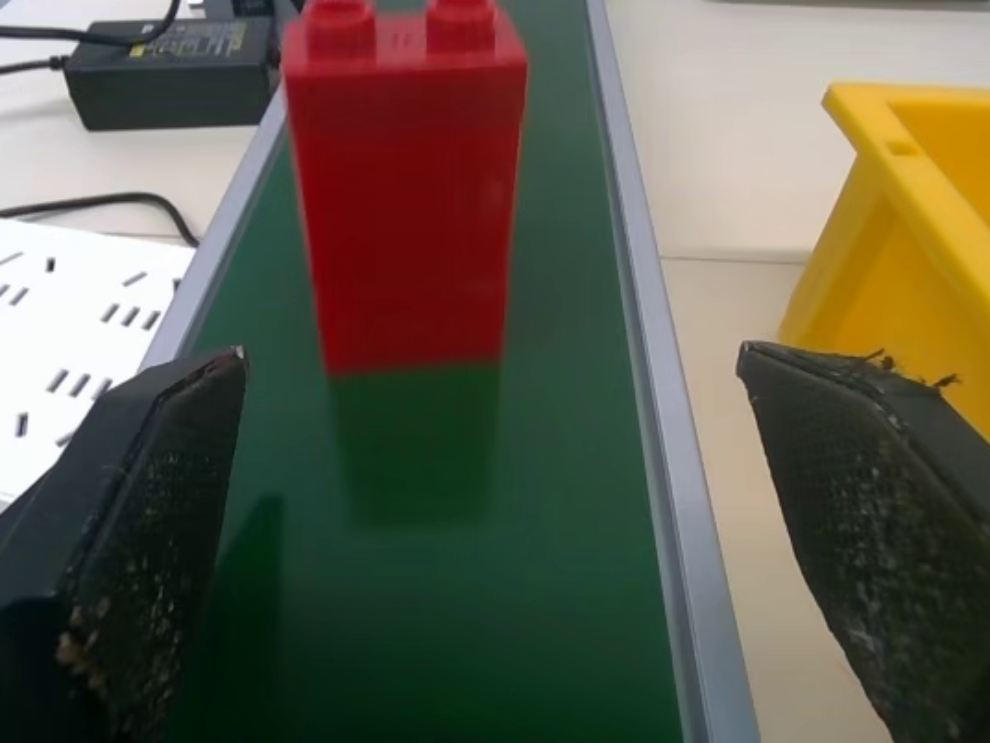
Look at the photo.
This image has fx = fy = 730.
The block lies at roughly 4 inches from the camera.
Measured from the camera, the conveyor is 4 inches away.
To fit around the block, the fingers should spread 1 inch.
